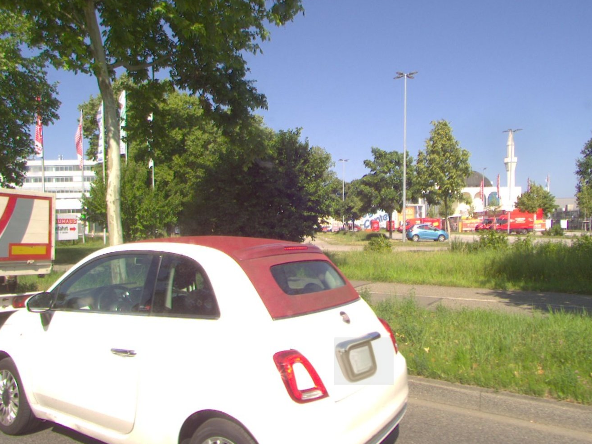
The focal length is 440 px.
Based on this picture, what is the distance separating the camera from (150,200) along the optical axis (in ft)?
73.0

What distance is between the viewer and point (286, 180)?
1702cm

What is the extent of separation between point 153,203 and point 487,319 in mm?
18503

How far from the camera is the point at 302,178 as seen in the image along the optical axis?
1704cm

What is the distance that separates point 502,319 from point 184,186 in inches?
992

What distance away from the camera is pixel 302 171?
17.5 metres

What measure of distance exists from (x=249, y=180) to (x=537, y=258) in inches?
368

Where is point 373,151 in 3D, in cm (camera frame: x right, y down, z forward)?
(655, -572, 3758)

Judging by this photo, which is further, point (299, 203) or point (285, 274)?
point (299, 203)

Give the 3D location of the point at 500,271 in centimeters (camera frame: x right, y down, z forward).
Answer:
(574, 133, 1227)

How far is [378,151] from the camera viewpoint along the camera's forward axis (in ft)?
122

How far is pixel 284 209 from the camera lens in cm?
1780

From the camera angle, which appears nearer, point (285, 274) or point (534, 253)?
point (285, 274)

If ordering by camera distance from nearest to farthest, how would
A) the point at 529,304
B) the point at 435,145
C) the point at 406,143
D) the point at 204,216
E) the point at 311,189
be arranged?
the point at 529,304
the point at 311,189
the point at 204,216
the point at 435,145
the point at 406,143

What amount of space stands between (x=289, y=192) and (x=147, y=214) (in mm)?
9328

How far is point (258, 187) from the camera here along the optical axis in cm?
1636

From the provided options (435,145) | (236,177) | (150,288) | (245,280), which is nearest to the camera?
(245,280)

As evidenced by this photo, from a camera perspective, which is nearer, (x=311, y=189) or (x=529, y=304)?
(x=529, y=304)

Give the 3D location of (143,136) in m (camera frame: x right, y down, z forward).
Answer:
(-4.81, -2.57, 14.13)

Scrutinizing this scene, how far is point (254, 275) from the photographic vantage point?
2.51 m

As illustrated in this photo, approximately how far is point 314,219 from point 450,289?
7.70 m

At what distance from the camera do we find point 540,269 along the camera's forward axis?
38.3 feet

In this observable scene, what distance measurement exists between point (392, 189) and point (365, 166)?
3.56 metres
